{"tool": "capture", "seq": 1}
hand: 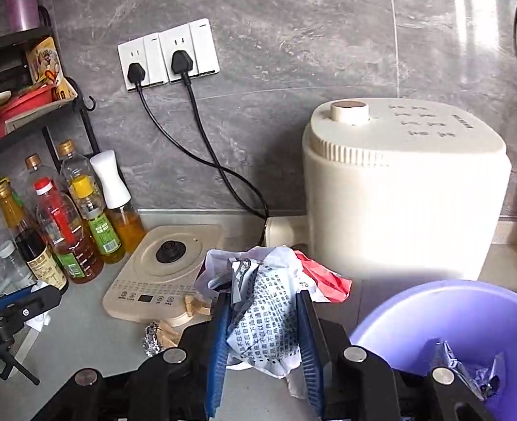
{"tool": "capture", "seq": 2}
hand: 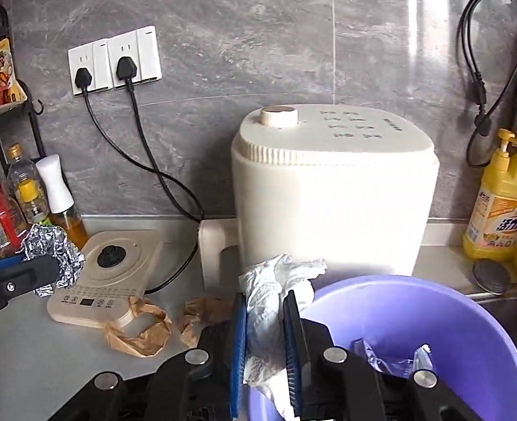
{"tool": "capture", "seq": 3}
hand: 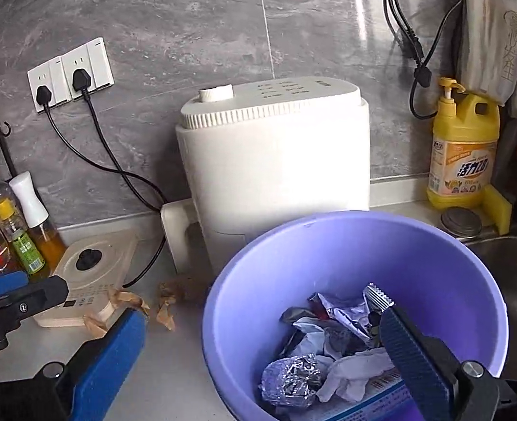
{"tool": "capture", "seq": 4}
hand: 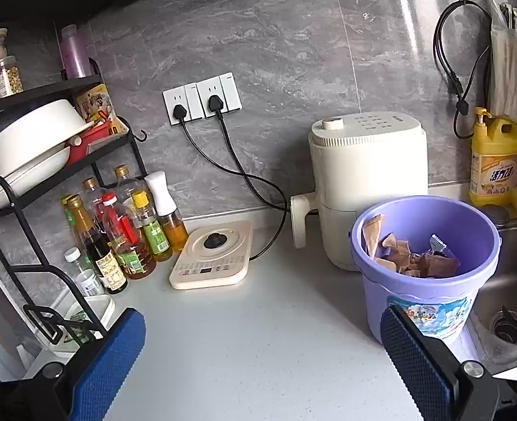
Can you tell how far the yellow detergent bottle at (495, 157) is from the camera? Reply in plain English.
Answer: 510 mm from the camera.
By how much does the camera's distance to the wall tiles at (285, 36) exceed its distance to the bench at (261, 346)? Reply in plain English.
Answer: The wall tiles at (285, 36) sits 125 mm further back.
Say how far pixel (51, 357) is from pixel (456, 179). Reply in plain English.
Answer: Looks like 1034 mm.
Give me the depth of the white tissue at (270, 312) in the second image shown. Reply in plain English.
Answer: The white tissue at (270, 312) in the second image shown sits about 107 mm away.
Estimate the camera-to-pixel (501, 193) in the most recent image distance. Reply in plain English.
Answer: 540 mm, roughly.
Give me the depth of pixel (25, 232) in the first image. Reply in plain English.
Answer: Pixel (25, 232) in the first image sits about 418 mm away.
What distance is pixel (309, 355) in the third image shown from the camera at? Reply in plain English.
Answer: Roughly 212 mm.
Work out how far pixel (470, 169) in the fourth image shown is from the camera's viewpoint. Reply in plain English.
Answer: That's 580 mm.
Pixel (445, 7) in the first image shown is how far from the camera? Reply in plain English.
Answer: Pixel (445, 7) in the first image shown sits about 272 mm away.
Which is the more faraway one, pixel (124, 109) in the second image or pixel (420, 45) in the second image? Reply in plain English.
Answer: The farther one is pixel (124, 109) in the second image.
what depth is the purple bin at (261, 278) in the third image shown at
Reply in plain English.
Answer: Close to 228 mm.
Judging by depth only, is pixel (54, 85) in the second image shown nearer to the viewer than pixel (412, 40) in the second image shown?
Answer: No.
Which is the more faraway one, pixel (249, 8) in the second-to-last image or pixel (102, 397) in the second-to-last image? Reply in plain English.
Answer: Pixel (249, 8) in the second-to-last image, it's more distant.
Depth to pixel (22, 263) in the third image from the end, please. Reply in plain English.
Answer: I'd estimate 129 mm.
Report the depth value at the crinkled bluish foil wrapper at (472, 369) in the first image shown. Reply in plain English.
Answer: Maybe 192 mm.
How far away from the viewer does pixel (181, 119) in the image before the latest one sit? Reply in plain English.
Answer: Looks like 272 mm.
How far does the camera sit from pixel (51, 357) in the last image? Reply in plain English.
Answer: Around 462 mm.
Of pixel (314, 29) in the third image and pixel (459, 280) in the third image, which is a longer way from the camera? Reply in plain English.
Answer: Pixel (314, 29) in the third image, it's more distant.
